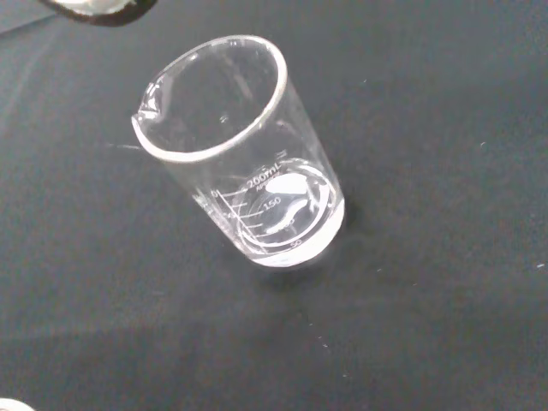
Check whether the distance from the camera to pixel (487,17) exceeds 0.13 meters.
yes
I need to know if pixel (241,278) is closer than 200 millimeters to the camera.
no
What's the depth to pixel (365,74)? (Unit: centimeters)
33.4
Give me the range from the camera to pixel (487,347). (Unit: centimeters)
21.6
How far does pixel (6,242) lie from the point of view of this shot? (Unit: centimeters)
37.1
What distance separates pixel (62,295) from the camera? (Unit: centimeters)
32.2
